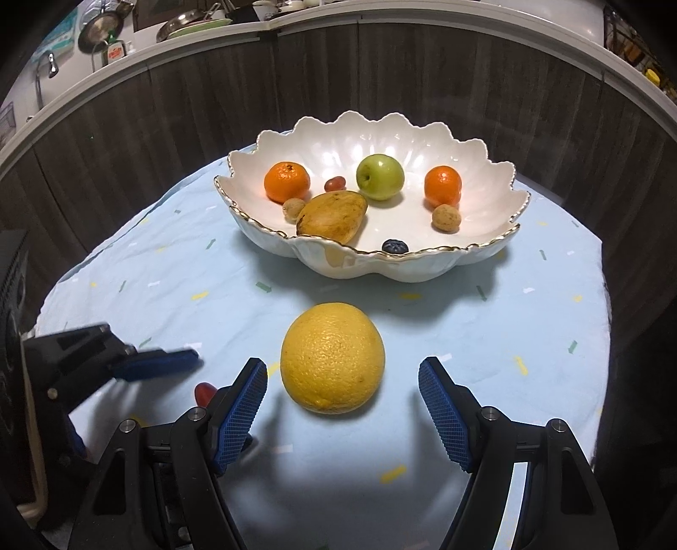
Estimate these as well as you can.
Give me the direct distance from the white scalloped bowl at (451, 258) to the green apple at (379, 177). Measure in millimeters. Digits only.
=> 136
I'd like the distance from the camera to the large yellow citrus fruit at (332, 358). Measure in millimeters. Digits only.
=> 111
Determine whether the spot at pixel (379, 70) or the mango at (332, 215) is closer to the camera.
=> mango at (332, 215)
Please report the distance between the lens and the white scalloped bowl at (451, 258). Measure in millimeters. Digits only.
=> 132
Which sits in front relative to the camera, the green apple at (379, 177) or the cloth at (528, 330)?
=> cloth
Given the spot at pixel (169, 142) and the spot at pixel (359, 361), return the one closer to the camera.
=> spot at pixel (359, 361)
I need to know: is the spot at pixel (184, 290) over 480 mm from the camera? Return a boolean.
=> false
